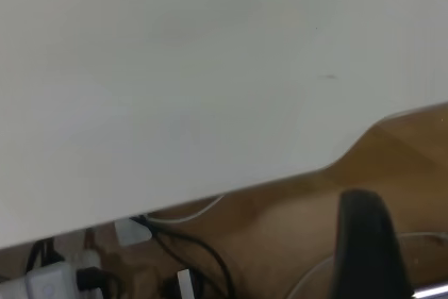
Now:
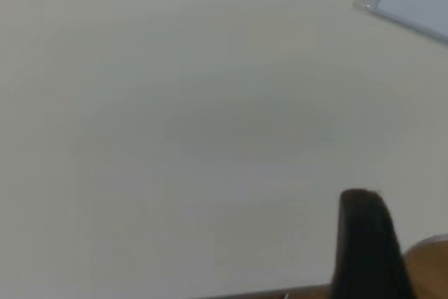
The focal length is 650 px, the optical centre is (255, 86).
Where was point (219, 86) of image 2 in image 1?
out of view
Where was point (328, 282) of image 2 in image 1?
on the gripper
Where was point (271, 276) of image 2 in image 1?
[231, 175]
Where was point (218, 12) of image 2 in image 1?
out of view
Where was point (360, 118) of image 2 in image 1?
[306, 0]
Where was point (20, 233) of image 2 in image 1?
out of view
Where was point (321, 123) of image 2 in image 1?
[266, 11]
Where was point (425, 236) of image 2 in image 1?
[381, 116]
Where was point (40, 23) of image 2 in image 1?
out of view
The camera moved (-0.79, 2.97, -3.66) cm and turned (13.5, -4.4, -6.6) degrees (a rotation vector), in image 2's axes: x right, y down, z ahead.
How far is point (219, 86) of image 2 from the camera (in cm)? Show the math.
Match in image 1: out of view, so can't triangulate
Estimated depth ≈ 51.5 cm
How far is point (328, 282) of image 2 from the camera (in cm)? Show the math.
Match in image 1: it moves with the camera, so can't triangulate
Estimated depth ≈ 9.3 cm
